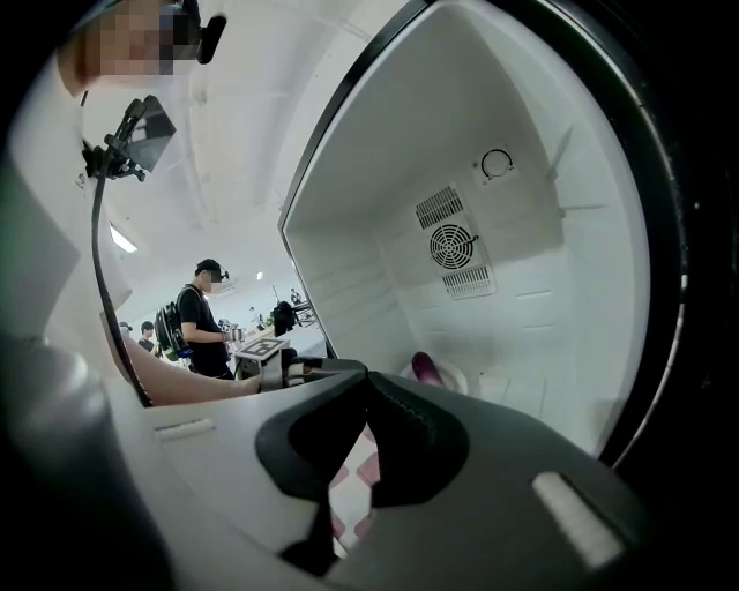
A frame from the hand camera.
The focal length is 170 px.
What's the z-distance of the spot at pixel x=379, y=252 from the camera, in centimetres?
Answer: Around 43.0 centimeters.
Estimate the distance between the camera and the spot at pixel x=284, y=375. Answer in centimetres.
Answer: Around 21.5 centimeters.
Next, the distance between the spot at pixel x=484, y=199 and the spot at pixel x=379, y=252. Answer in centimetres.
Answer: Around 26.1 centimeters.
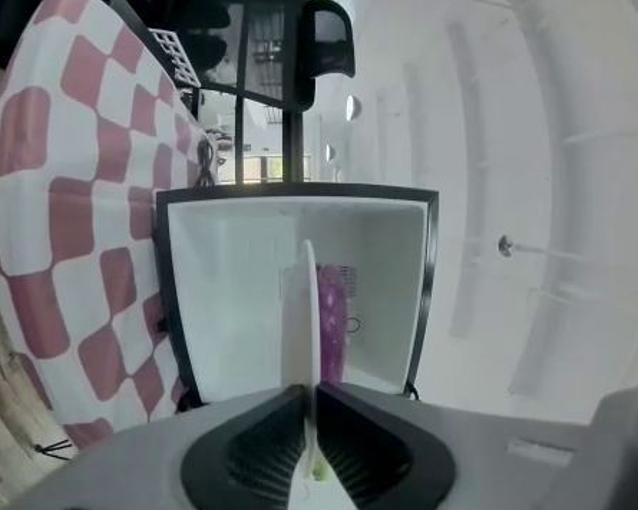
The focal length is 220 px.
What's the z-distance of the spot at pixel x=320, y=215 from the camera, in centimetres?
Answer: Around 55.1 centimeters.
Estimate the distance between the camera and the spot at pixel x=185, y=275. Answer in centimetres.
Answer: Around 33.5 centimeters.
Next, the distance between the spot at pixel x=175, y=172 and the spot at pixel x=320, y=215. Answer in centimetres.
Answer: Around 35.3 centimeters.
